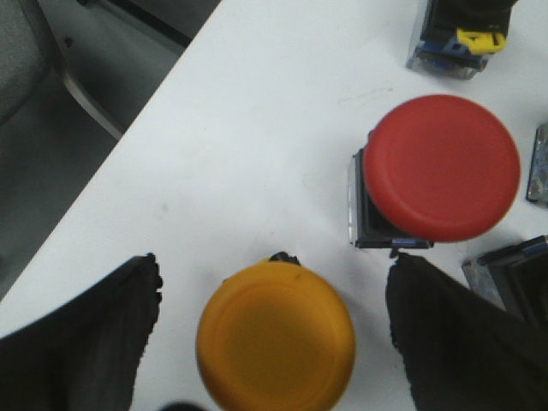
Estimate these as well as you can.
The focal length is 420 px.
The photo places the red button located at (441, 168) at a depth of 105 millimeters.
The width of the red button located at (441, 168) is 38 millimeters.
The distance between the camera and the white table located at (247, 128) comes out to 189 millimeters.
